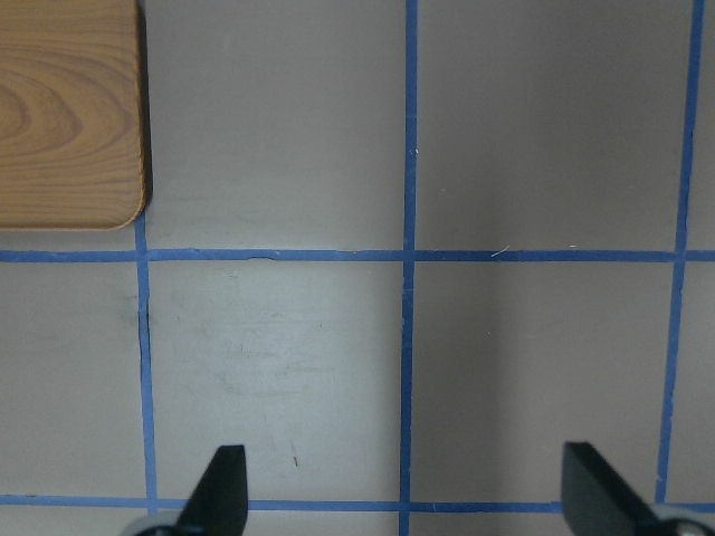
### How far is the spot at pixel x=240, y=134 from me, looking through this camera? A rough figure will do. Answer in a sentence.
The distance from the camera to the spot at pixel x=240, y=134 is 18 inches.

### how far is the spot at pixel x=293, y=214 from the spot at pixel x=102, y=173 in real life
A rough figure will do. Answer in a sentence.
The Euclidean distance from the spot at pixel x=102, y=173 to the spot at pixel x=293, y=214 measures 7 inches.

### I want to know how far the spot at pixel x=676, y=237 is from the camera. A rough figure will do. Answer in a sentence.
The picture puts the spot at pixel x=676, y=237 at a depth of 18 inches.

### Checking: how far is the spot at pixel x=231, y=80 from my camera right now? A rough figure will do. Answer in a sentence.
The distance between the lens and the spot at pixel x=231, y=80 is 18 inches.

